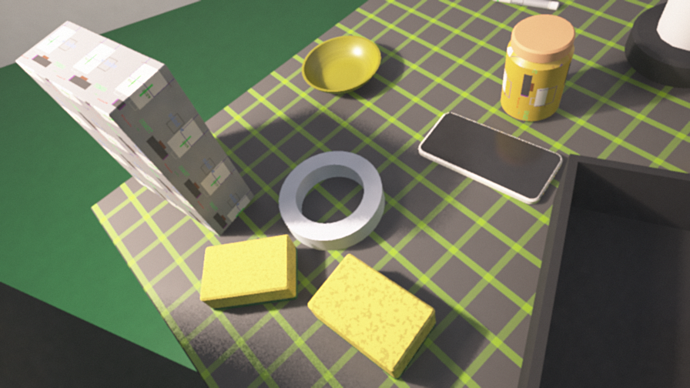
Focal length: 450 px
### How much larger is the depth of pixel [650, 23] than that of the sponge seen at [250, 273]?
0.072 m

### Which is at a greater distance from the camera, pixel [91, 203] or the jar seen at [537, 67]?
Pixel [91, 203]

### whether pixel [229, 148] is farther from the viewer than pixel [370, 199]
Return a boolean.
True

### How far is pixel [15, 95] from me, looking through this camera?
2.379 m

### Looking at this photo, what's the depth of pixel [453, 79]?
0.573 m

